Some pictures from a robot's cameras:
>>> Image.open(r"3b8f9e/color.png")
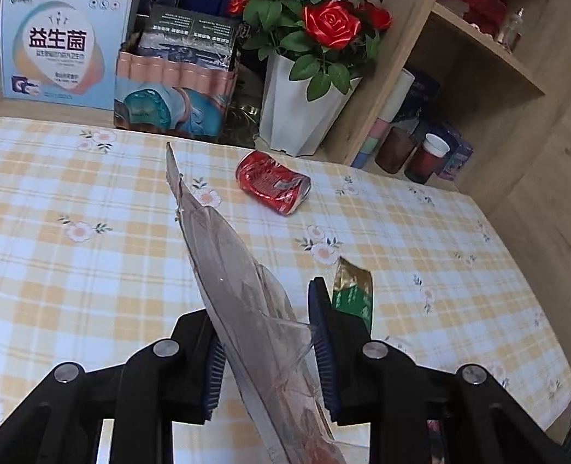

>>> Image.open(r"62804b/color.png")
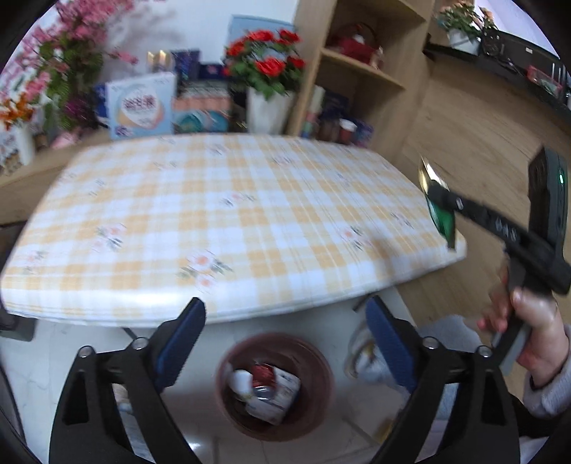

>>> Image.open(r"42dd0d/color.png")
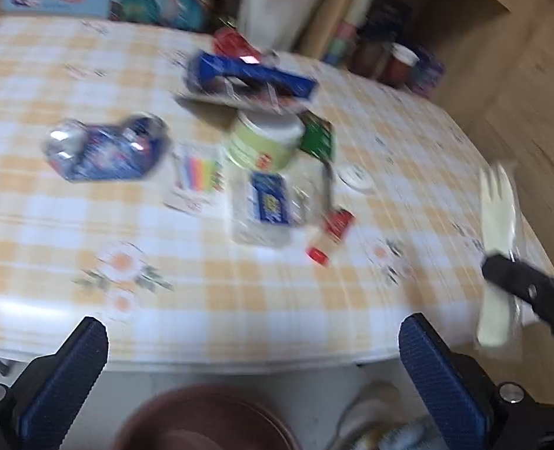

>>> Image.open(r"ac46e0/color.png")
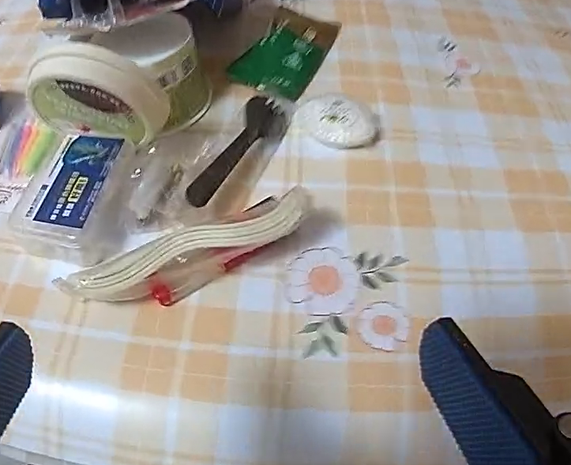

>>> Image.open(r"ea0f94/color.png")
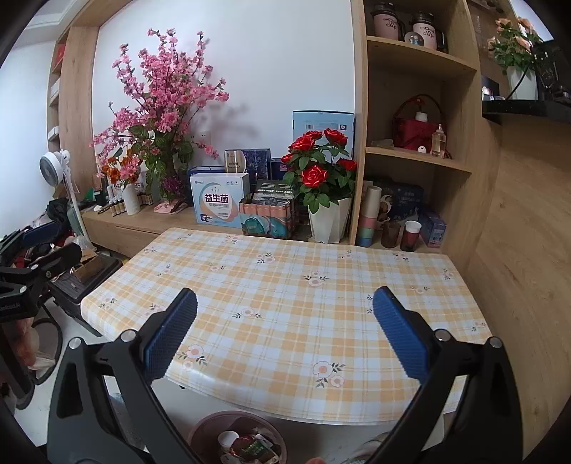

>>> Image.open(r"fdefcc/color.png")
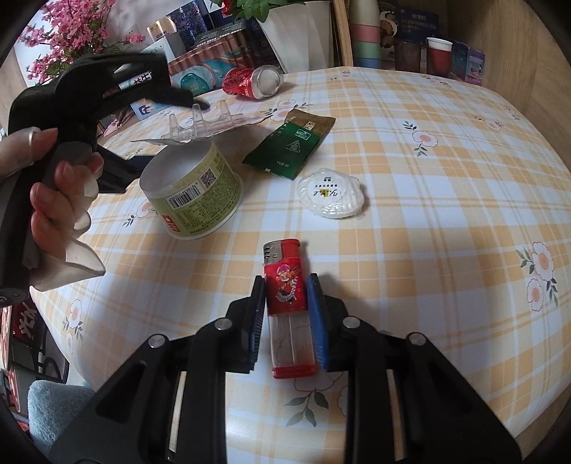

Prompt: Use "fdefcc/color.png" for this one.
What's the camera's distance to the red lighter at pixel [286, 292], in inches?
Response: 4.8 inches

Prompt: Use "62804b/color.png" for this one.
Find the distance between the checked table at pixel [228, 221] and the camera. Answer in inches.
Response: 14.5 inches

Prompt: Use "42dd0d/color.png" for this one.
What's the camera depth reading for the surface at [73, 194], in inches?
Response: 11.6 inches

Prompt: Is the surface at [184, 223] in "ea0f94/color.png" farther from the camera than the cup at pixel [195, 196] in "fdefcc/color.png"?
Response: yes

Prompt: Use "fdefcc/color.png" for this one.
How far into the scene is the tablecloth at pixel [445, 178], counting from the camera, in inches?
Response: 6.1 inches

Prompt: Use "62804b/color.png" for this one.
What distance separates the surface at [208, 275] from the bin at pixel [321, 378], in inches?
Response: 15.2 inches

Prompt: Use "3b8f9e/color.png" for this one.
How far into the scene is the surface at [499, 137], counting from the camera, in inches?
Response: 28.1 inches

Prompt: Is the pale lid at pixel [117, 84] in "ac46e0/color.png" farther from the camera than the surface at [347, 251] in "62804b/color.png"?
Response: no

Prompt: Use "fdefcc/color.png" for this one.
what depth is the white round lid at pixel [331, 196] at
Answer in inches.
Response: 5.9 inches

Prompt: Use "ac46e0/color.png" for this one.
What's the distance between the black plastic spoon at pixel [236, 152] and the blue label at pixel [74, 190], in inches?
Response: 3.7 inches

